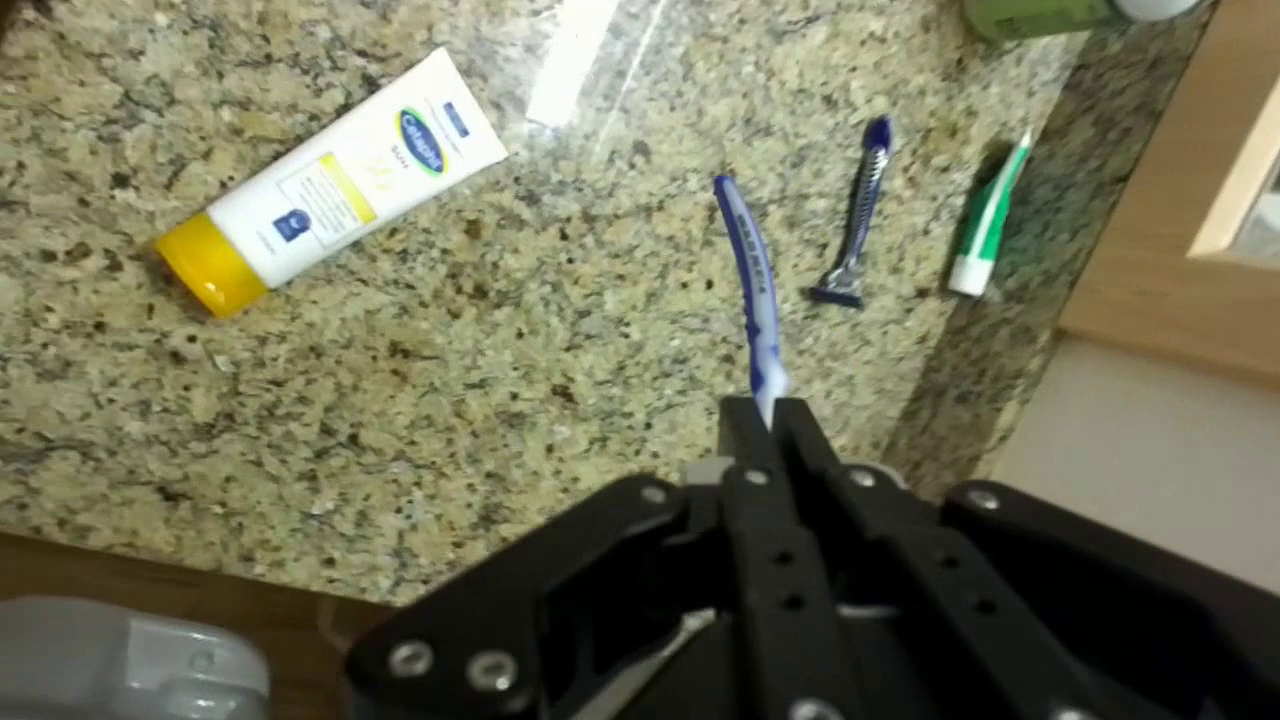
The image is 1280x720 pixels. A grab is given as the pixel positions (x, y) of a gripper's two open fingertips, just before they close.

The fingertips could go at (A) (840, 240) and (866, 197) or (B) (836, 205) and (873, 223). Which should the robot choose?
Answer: B

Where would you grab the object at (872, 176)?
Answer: [[824, 232], [872, 255]]

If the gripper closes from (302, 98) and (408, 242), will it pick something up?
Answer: Yes

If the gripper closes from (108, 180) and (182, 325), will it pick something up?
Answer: No

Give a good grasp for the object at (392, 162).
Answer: [[288, 120], [390, 244]]

